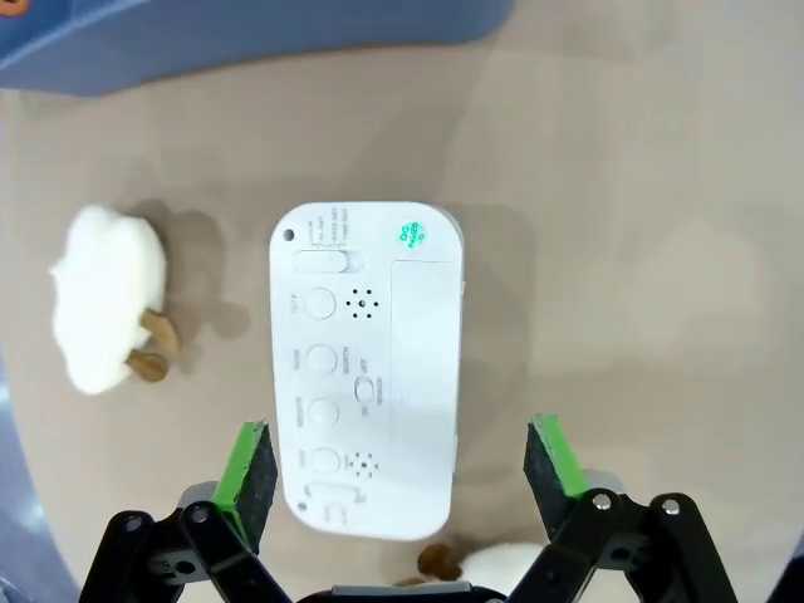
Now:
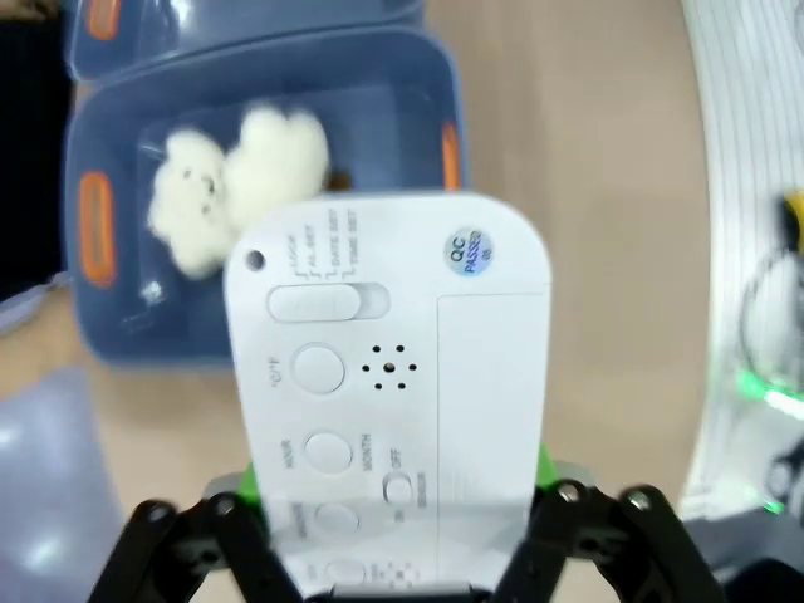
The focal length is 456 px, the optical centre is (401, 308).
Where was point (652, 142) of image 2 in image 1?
out of view
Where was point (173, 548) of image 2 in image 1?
on the gripper
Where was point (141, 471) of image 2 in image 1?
[31, 326]
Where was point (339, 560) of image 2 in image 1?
moved
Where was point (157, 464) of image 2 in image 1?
[49, 311]
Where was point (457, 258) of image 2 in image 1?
moved
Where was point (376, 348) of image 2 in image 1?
moved
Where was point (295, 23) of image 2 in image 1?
out of view
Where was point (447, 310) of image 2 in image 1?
moved
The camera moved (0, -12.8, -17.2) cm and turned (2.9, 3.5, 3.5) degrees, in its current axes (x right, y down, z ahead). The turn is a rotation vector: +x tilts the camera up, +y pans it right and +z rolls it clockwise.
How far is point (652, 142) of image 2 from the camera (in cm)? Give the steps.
In image 1: out of view, so can't triangulate
Depth ≈ 32.8 cm
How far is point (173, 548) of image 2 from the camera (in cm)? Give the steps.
In image 1: it moves with the camera, so can't triangulate
Depth ≈ 8.6 cm
